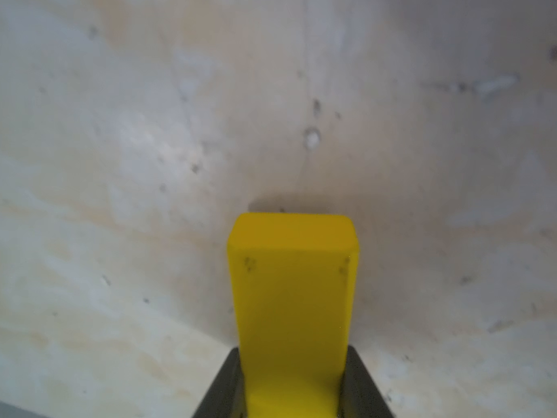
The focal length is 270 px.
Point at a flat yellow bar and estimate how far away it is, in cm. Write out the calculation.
Location: (292, 298)
Edges: (235, 318), (350, 318)
Size in pixels = 350 - 235 = 115 px
Real size ≈ 2.9 cm
Depth = focal length * real size / size in pixels = 270 * 2.9 / 115 = 6.8 cm
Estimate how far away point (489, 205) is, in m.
0.072
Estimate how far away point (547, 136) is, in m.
0.064
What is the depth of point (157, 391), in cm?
10.6
